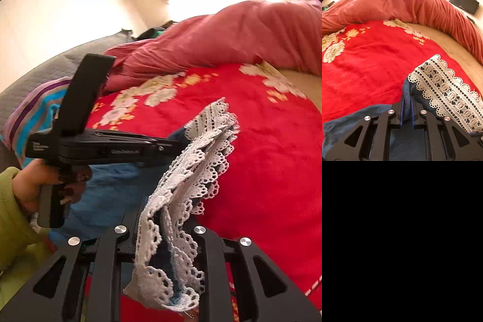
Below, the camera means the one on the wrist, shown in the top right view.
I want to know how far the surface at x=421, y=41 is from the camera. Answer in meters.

0.256 meters

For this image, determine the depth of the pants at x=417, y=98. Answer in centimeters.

11.1 centimeters

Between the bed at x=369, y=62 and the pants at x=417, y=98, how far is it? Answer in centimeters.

14.7 centimeters

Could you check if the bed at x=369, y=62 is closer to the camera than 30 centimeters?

yes

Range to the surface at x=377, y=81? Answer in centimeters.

15.7 centimeters

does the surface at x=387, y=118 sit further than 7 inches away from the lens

no

